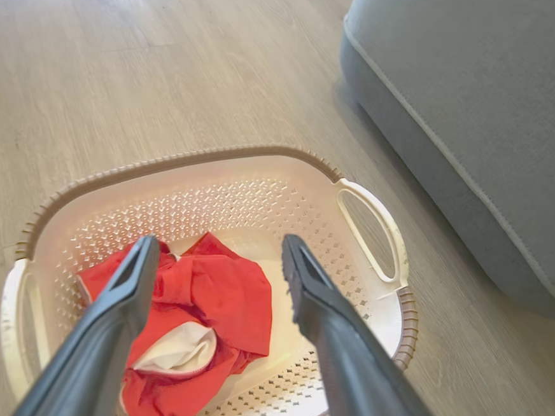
(1) pixel <366, 267> or the basket at <182, 161> nearer to camera
[a] pixel <366, 267>
[b] the basket at <182, 161>
Solution: [b]
(2) Is the clothing at <223, 298> more distant from the camera than 10 cm?
[a] No
[b] Yes
Solution: [b]
(3) Where along the depth axis is pixel <179, 212>, counting from the camera?
[a] 71.4 cm
[b] 15.1 cm
[c] 32.9 cm
Solution: [c]
(4) Depth estimate for pixel <511, 252>, please.
[a] 22.6 cm
[b] 43.5 cm
[c] 11.8 cm
Solution: [b]
(5) I need to know which is nearer the camera, pixel <417, 232> or pixel <194, 266>.
[a] pixel <194, 266>
[b] pixel <417, 232>
Solution: [a]
(6) From the camera's point of view, is pixel <180, 39> more than 90 cm away?
[a] No
[b] Yes
Solution: [a]
(7) Could you work out the distance between the basket at <182, 161> and the clothing at <223, 298>?
[a] 53.8 cm
[b] 27.5 cm
[c] 7.2 cm
[d] 14.1 cm
Solution: [d]
